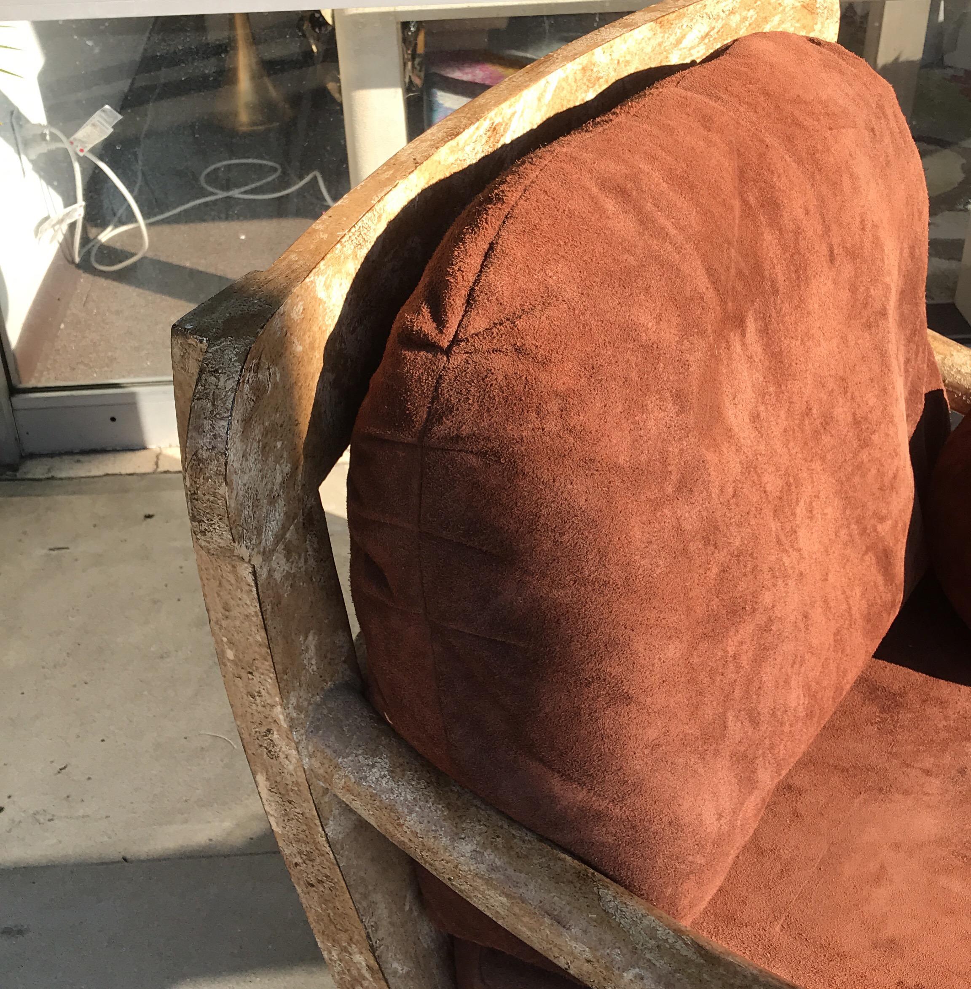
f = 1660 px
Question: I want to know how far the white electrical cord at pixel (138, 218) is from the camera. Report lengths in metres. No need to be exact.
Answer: 2.2 m

